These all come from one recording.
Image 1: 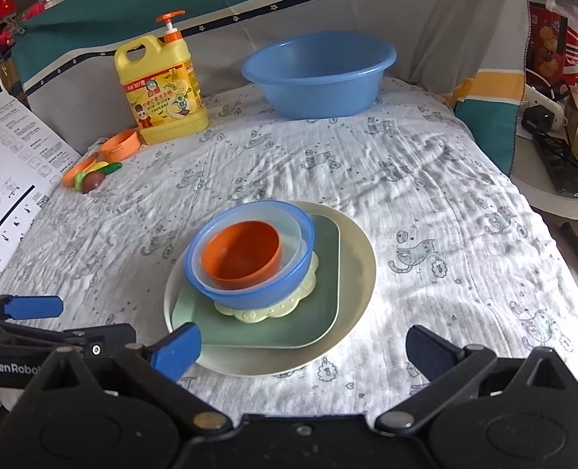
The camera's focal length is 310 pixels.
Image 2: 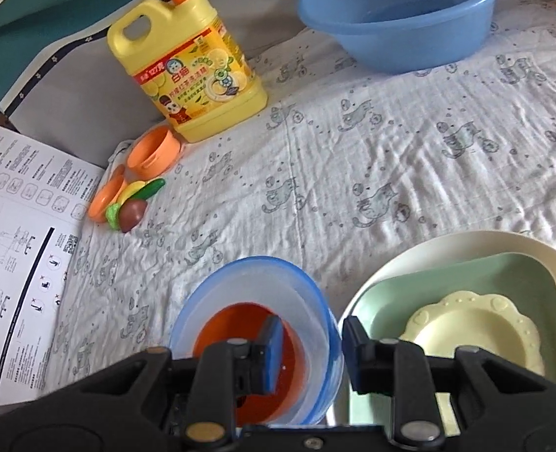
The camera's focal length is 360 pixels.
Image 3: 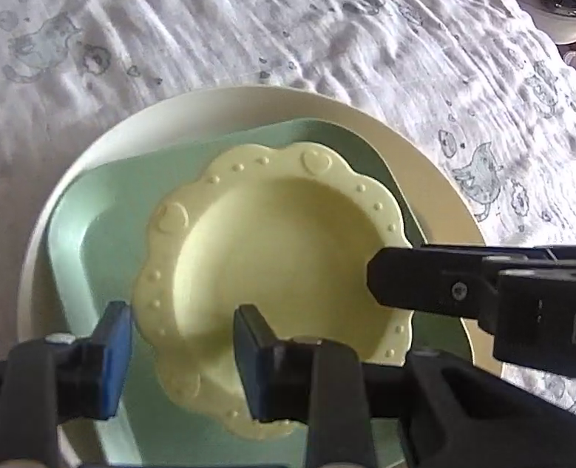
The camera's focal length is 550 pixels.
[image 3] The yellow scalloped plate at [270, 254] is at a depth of 17.1 cm.
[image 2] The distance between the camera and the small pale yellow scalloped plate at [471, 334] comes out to 19.8 cm.
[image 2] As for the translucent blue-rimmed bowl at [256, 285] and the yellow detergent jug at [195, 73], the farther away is the yellow detergent jug.
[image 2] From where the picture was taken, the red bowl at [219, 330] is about 16.9 cm away.
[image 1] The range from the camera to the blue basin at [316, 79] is 41.6 cm.
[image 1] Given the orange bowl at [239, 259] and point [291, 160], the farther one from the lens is point [291, 160].
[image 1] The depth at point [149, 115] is 55.6 cm.
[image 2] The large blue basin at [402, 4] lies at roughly 46.5 cm from the camera.
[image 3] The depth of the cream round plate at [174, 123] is 21.4 cm.
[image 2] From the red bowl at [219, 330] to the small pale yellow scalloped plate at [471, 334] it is 15.2 cm.
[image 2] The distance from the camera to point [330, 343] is 13.6 cm.
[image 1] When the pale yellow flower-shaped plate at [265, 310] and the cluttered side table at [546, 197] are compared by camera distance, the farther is the cluttered side table.
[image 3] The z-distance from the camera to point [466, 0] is 34.3 cm.
